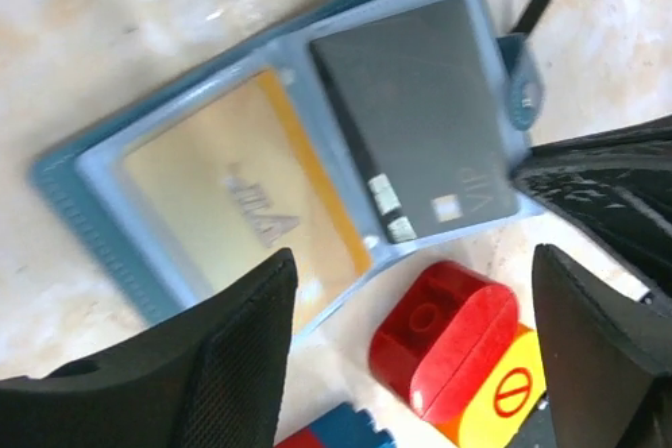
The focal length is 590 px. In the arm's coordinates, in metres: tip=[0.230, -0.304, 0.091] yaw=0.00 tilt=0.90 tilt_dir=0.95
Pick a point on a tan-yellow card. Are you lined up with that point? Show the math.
Tan-yellow card: pixel (228, 173)
Where the gripper would land, going straight down: (302, 210)
Gap right in the image ≈ -0.025 m
Gap up in the image ≈ 0.016 m
Image right, in the arm's axes = (cos(yaw), sin(yaw)) = (cos(0.00), sin(0.00)) = (1.000, 0.000)
Image up, in the arm's axes = (-sin(yaw), cos(yaw)) = (0.000, 1.000)
Move = gap right · image right + gap up · image up = -0.025 · (1.000, 0.000) + 0.016 · (0.000, 1.000) = (-0.025, 0.016) m
Target = tip + move = (0.230, -0.304) + (-0.025, 0.016) = (0.205, -0.288) m
Length of the move = √((-0.025)² + 0.016²) = 0.030 m
Lined up (within 0.02 m)? 0.030 ≥ 0.02, so no
